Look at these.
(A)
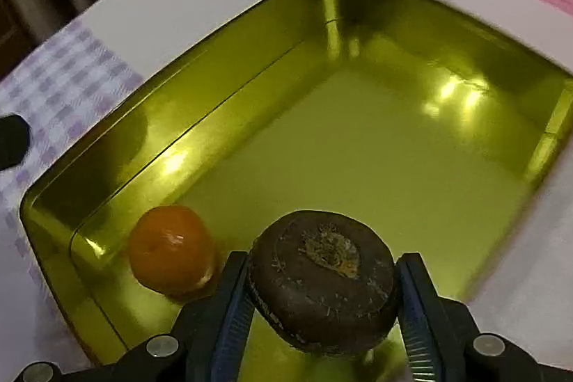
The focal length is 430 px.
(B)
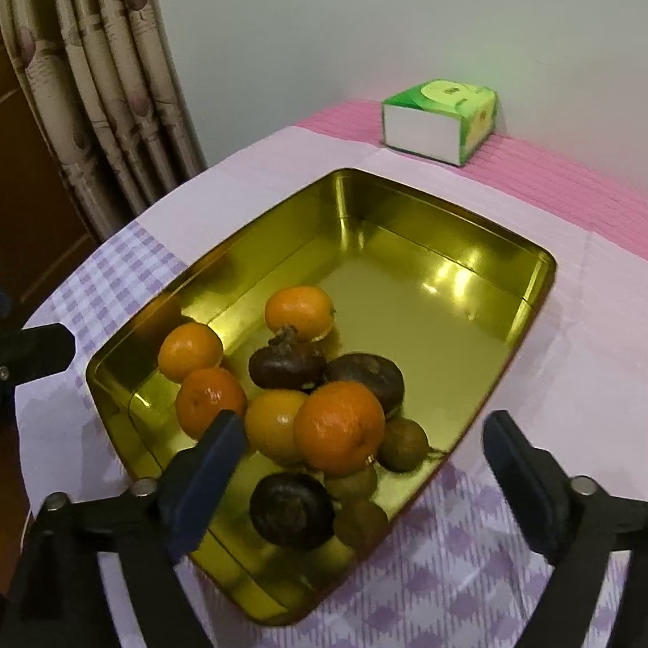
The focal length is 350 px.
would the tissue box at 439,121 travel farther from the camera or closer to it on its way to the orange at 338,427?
closer
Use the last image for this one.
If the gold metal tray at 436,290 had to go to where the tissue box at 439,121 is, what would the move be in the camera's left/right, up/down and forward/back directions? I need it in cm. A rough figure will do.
3 to the right; 18 up; 7 forward
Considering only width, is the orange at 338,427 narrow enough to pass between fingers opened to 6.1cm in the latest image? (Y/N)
Y.
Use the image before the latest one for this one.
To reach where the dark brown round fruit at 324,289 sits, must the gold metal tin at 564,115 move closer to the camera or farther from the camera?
closer
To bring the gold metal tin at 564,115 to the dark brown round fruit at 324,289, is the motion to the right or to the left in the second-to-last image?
left
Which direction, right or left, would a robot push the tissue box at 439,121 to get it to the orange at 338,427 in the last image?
left
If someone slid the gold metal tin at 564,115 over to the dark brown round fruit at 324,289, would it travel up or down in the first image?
down
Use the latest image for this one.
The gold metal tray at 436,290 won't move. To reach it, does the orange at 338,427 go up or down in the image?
up
